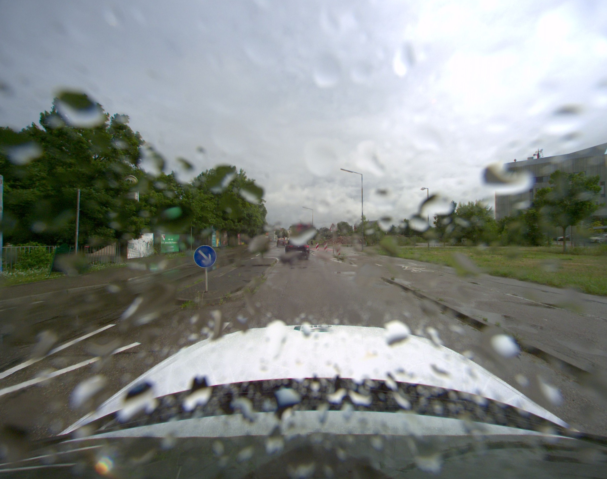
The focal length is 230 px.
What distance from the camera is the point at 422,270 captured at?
30.5ft

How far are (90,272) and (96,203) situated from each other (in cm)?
402

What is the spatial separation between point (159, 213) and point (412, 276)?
2107 cm

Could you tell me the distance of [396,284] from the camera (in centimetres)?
720

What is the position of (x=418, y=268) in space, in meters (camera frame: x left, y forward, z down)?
(-5.12, 10.11, 1.26)

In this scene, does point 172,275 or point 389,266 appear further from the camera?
point 389,266

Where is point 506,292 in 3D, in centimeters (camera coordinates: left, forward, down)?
(-494, 548, 128)

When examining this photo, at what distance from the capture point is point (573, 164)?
63.5m

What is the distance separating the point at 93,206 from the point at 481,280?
673 inches

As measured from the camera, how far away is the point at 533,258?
13.5 metres

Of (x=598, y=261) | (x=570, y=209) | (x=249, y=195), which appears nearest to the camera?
(x=598, y=261)

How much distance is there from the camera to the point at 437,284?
6724 millimetres

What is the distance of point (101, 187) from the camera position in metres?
12.3

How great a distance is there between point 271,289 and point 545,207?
2542 centimetres

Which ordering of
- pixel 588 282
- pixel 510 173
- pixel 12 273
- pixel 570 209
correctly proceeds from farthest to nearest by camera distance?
pixel 510 173
pixel 570 209
pixel 12 273
pixel 588 282

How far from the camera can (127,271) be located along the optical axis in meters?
11.7

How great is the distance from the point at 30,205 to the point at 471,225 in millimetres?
52934

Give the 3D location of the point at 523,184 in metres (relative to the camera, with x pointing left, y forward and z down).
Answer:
(-68.38, 69.77, -16.89)

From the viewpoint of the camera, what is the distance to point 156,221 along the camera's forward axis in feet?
75.6

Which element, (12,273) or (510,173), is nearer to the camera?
(12,273)

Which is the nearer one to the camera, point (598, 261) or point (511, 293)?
point (511, 293)

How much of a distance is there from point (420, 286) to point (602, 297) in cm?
365

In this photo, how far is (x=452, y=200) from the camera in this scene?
1220 inches
